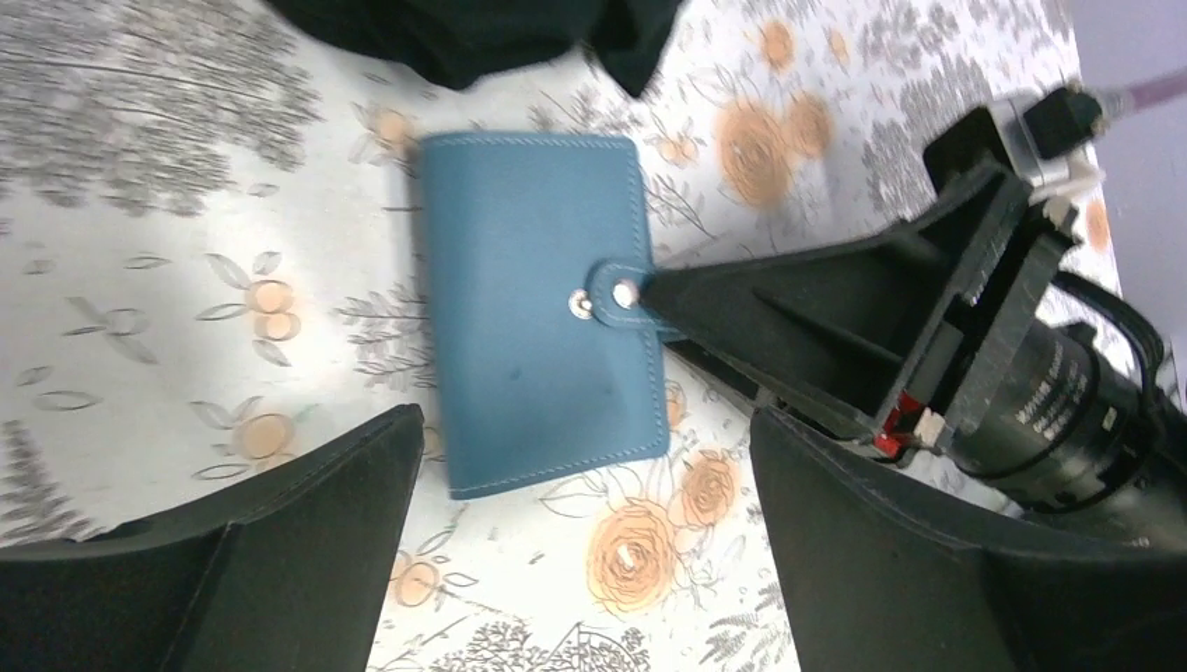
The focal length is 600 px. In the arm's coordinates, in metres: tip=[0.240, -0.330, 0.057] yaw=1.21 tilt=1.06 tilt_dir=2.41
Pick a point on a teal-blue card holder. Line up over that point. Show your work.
Teal-blue card holder: pixel (538, 367)
Going straight down, the gripper lands at: (529, 413)
Gap right in the image ≈ 0.002 m
Gap up in the image ≈ 0.014 m
Image right, in the arm's axes = (cos(yaw), sin(yaw)) = (cos(1.21), sin(1.21)) = (0.353, 0.936)
Image up, in the arm's axes = (-sin(yaw), cos(yaw)) = (-0.936, 0.353)
Move = gap right · image right + gap up · image up = 0.002 · (0.353, 0.936) + 0.014 · (-0.936, 0.353) = (-0.012, 0.007) m
Target = tip + move = (0.240, -0.330) + (-0.012, 0.007) = (0.228, -0.323) m
Distance to move = √((-0.012)² + 0.007²) = 0.014 m
Lined up to begin with (within 0.02 m)? 0.014 < 0.02, so yes
